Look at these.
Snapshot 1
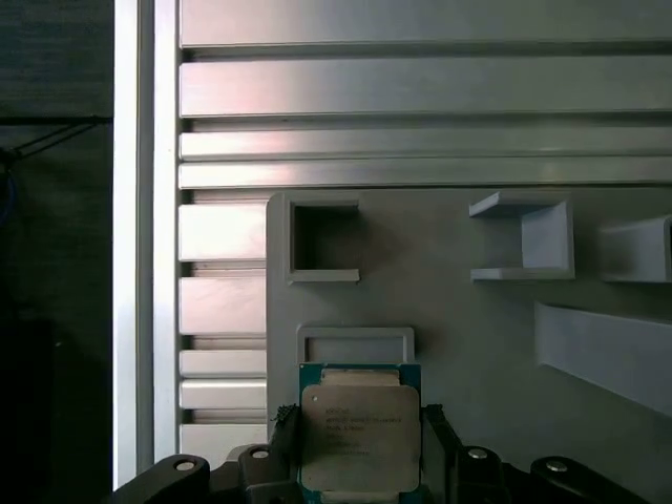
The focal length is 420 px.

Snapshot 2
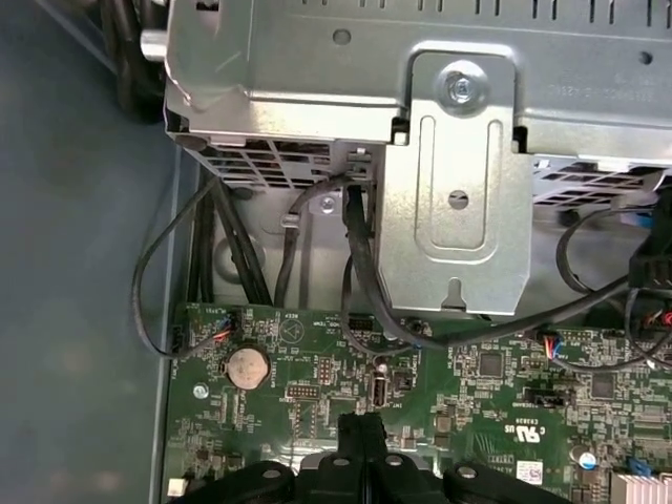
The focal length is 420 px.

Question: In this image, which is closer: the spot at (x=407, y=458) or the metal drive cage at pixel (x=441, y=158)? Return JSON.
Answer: {"value": "spot at (x=407, y=458)"}

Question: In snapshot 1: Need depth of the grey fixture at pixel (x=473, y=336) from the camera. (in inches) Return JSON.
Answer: {"value_in": 8.6}

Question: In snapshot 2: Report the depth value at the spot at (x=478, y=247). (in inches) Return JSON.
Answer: {"value_in": 5.2}

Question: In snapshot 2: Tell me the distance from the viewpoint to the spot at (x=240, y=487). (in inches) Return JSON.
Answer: {"value_in": 3.5}

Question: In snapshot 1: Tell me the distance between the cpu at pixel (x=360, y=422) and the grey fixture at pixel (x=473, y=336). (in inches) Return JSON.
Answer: {"value_in": 3.8}

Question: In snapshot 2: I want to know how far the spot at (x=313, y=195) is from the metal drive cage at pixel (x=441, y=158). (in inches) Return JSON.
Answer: {"value_in": 3.5}

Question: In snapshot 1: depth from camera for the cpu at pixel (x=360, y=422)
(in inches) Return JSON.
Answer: {"value_in": 5.8}

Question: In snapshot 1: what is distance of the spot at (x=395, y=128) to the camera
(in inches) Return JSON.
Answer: {"value_in": 9.0}

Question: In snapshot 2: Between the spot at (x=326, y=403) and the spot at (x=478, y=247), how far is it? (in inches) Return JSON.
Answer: {"value_in": 4.8}

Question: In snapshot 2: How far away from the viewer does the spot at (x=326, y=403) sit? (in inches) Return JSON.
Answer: {"value_in": 8.3}

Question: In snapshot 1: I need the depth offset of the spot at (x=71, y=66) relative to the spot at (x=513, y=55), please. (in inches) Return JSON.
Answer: {"value_in": 34.5}

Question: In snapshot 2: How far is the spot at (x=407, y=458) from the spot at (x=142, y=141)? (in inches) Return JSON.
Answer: {"value_in": 6.1}

